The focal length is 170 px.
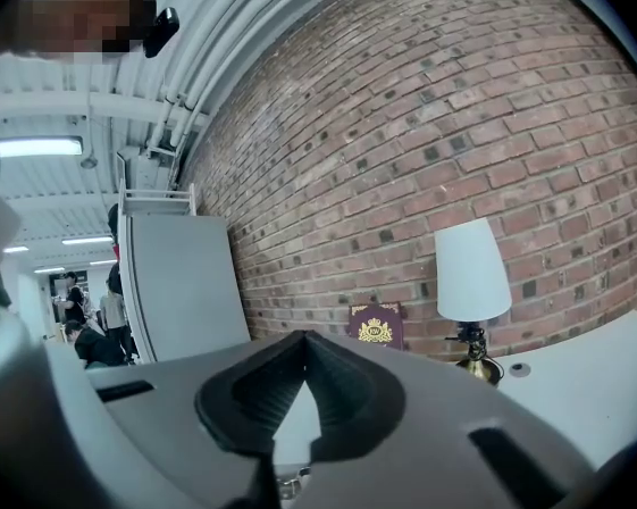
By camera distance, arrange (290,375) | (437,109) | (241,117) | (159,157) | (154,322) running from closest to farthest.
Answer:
(290,375), (437,109), (154,322), (241,117), (159,157)

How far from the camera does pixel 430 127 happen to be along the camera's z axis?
1.203ft

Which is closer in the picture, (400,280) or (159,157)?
(400,280)

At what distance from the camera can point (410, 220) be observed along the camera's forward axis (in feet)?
1.467

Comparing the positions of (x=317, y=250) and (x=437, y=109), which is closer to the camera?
(x=437, y=109)

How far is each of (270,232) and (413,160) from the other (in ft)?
2.073

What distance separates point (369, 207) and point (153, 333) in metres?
0.966

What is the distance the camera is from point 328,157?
1.833 feet

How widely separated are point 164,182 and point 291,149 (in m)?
2.198

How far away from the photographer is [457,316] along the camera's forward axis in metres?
0.266

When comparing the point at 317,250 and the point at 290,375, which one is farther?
the point at 317,250

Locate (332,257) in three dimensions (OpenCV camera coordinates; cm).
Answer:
(4.8, 1.0, 60.5)

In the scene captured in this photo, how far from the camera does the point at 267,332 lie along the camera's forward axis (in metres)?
0.892

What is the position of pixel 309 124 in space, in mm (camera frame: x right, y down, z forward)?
(-28, -517, 580)

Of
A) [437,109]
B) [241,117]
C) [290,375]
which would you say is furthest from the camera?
[241,117]

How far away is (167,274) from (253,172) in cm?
66.1

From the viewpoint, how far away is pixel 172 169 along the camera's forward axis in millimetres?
1447

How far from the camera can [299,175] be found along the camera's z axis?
2.110 ft

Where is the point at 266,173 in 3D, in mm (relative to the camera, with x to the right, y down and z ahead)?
(-249, -394, 754)

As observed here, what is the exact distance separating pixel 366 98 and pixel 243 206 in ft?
2.571

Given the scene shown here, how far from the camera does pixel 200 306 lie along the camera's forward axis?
698 mm

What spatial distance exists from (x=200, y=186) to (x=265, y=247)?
1.117m

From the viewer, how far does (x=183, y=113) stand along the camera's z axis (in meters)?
0.881
